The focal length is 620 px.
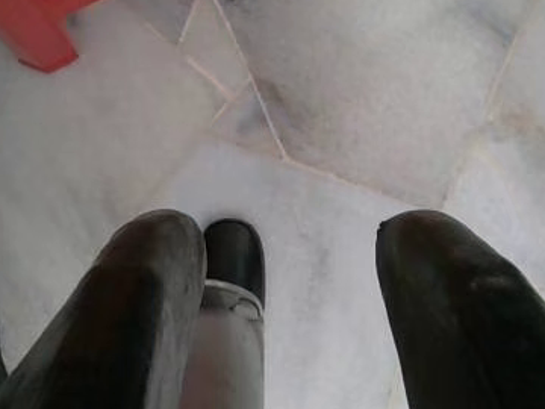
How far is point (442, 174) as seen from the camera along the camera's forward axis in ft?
2.10

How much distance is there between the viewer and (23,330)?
0.64 metres

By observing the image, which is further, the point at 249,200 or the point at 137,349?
the point at 249,200

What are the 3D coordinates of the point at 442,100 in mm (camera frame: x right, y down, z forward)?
(178, -109, 638)

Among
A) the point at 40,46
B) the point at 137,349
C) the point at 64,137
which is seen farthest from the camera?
the point at 64,137

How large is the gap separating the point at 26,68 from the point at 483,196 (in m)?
0.50

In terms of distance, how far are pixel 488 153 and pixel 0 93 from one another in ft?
1.69

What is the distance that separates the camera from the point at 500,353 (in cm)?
6.4

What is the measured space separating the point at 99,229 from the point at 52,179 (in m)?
0.07

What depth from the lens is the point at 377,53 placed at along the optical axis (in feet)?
2.08

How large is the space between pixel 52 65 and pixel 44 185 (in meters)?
0.12

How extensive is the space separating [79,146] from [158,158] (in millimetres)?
83

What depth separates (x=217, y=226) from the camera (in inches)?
24.64

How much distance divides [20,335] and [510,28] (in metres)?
0.61

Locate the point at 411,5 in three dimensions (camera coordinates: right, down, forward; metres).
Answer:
(0.144, -0.208, 0.633)

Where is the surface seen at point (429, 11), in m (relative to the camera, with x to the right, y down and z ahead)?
(0.163, -0.202, 0.634)

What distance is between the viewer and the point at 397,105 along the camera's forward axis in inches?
25.07

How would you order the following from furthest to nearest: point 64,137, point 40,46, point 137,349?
point 64,137
point 40,46
point 137,349

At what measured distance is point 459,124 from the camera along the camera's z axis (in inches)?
25.18

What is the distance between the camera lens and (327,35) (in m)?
0.63

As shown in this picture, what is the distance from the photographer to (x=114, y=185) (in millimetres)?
633

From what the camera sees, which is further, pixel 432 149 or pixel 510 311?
pixel 432 149

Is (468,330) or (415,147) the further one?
(415,147)
